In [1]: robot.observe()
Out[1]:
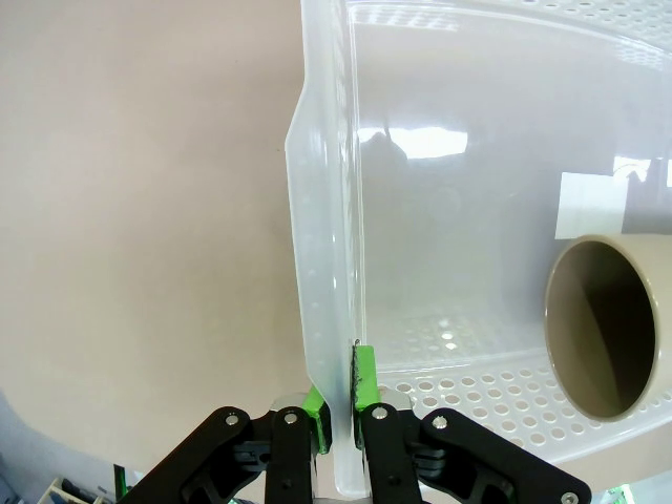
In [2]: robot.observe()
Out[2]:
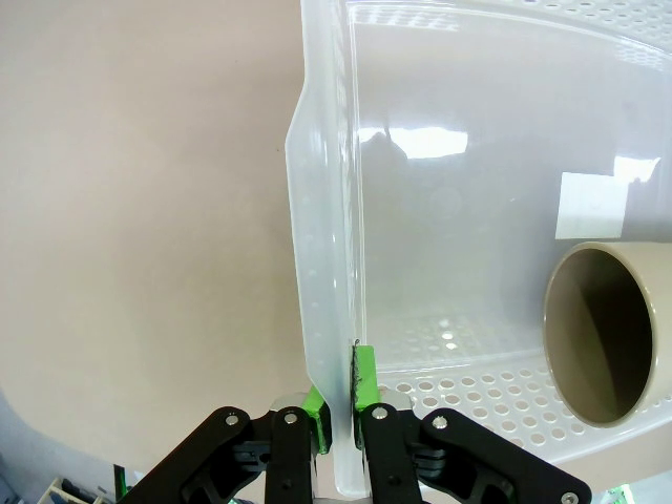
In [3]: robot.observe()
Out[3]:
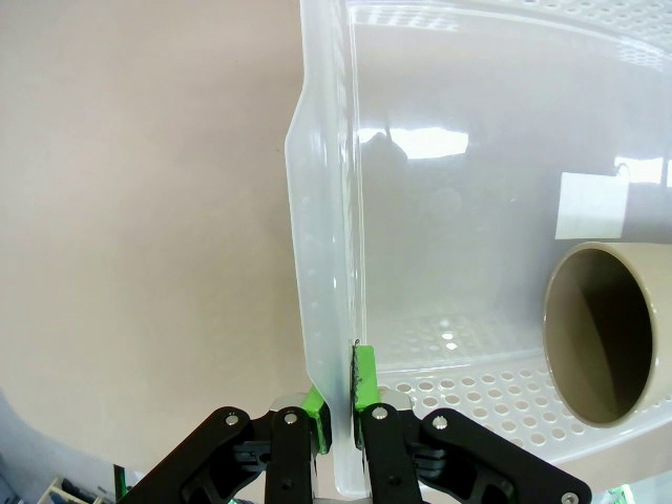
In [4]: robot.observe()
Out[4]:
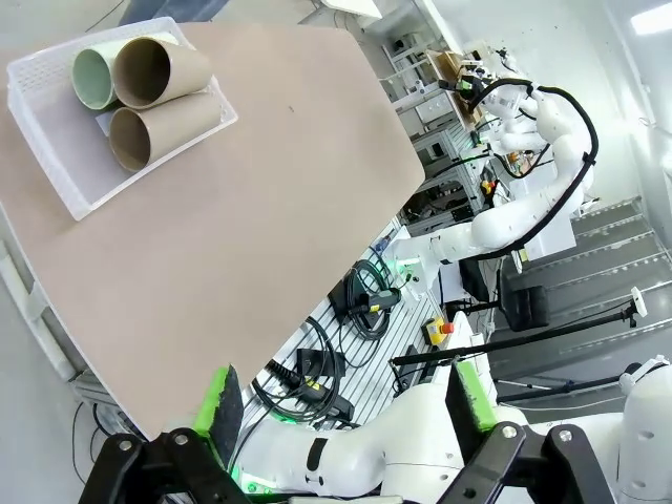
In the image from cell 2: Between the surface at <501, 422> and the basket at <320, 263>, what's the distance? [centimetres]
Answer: about 15.0 centimeters
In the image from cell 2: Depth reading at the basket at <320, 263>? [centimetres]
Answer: about 10.2 centimeters
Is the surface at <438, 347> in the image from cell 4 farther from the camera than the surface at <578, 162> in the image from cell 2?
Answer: yes
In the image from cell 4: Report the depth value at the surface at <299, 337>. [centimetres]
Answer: about 81.9 centimeters
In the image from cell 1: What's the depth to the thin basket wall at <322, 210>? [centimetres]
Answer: about 9.8 centimeters
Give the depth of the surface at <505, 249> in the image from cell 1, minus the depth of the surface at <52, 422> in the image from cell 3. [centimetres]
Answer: -12.1 centimeters
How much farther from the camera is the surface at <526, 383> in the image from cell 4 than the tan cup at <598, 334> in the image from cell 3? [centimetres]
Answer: 275.3 centimeters
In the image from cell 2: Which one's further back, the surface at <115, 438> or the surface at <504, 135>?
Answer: the surface at <115, 438>
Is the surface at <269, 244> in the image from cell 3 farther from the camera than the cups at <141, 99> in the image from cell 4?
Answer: no
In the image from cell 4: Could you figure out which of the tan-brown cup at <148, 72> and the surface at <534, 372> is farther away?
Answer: the surface at <534, 372>
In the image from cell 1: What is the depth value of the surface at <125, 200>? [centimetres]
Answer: about 21.2 centimeters
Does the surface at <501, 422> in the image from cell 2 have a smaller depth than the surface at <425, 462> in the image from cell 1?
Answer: no
